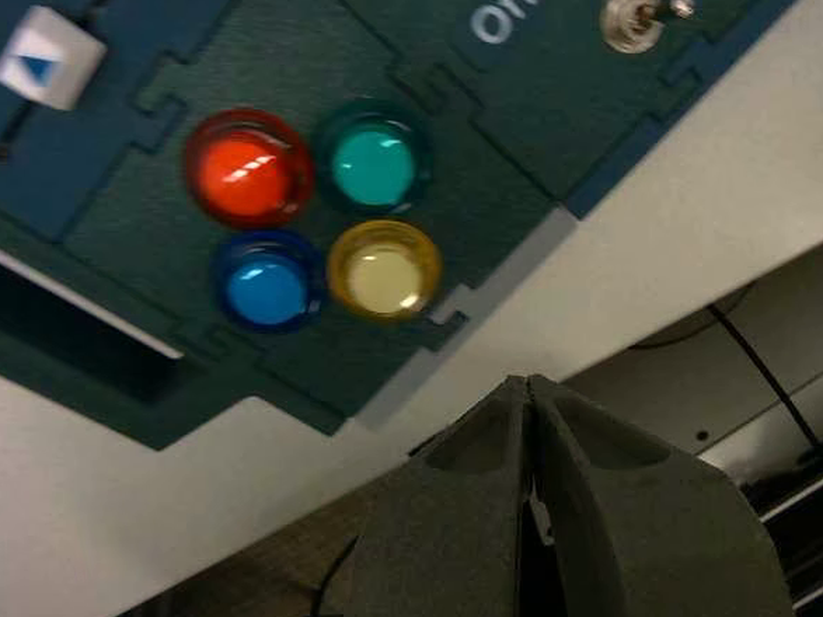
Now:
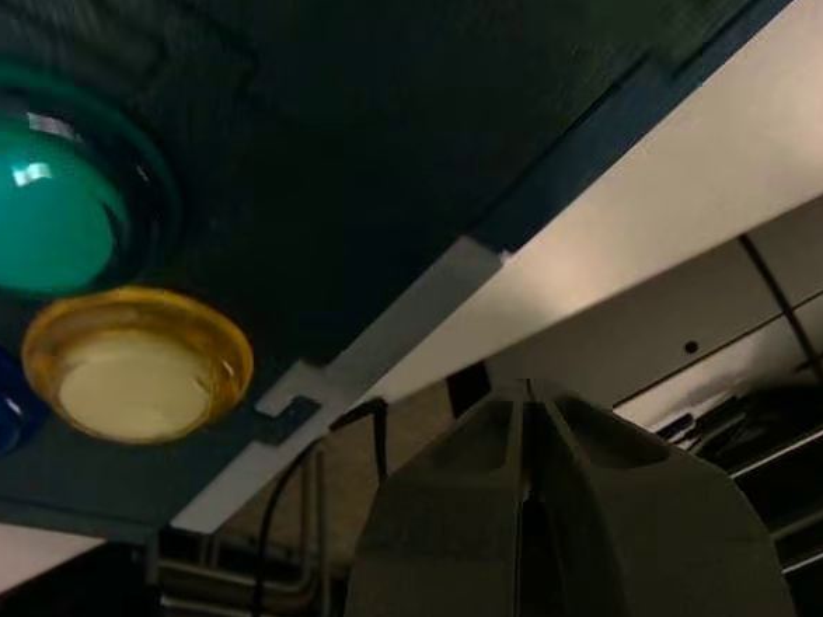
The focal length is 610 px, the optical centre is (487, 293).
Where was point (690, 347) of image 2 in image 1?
[701, 435]
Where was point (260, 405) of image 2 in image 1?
[433, 316]
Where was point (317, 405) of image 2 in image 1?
[466, 318]
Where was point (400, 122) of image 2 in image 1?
[533, 141]
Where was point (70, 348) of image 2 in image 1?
[357, 249]
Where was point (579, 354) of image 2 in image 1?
hidden
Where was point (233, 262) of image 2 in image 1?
[443, 213]
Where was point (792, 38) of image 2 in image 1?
[738, 150]
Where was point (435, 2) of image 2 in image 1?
[554, 86]
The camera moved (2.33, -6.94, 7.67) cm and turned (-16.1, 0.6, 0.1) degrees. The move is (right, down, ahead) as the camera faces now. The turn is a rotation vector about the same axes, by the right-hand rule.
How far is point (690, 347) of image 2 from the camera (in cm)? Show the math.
In image 1: (701, 435)
Lens distortion: small
Corrected for the turn = (701, 435) rotated by (16.1, -0.6, -0.1) degrees = (689, 261)
Parallax in y = 261 - 347 = -86 px
Pixels from centre = 261 - 293 = -32 px
Depth = (focal length × move down - pixels from centre × move ahead) / parallax = (610 × (-6.94) - (-32) × 7.67) / (-86) = (-4233.4 - (-245.44)) / (-86) = -3987.96 / (-86) = 46.4 cm
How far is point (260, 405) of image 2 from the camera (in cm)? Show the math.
In image 1: (433, 316)
Lens distortion: small
Corrected for the turn = (433, 316) rotated by (16.1, -0.6, -0.1) degrees = (425, 142)
Parallax in y = 142 - 405 = -263 px
Pixels from centre = 142 - 293 = -151 px
Depth = (focal length × move down - pixels from centre × move ahead) / parallax = (610 × (-6.94) - (-151) × 7.67) / (-263) = (-4233.4 - (-1158.17)) / (-263) = -3075.23 / (-263) = 11.7 cm
